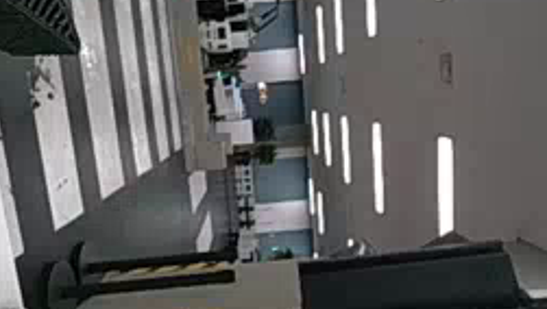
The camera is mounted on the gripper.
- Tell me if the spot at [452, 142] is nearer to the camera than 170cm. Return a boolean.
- false
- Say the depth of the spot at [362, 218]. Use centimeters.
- 767.5cm
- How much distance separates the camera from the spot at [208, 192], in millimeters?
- 8766mm
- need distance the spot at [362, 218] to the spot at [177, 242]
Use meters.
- 3.381m
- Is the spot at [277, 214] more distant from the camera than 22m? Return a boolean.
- false
